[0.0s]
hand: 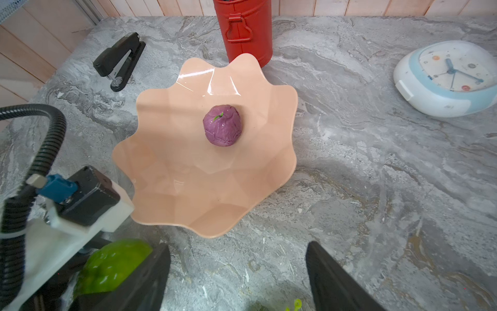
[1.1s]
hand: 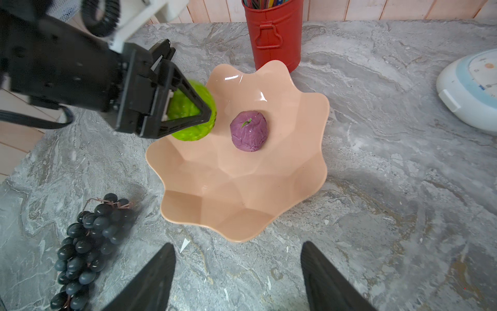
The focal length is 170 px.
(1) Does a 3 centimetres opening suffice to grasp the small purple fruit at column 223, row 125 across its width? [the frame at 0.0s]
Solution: no
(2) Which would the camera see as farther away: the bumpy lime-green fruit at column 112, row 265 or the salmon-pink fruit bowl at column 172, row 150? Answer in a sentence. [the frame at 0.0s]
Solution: Of the pair the bumpy lime-green fruit at column 112, row 265 and the salmon-pink fruit bowl at column 172, row 150, the one farther out is the salmon-pink fruit bowl.
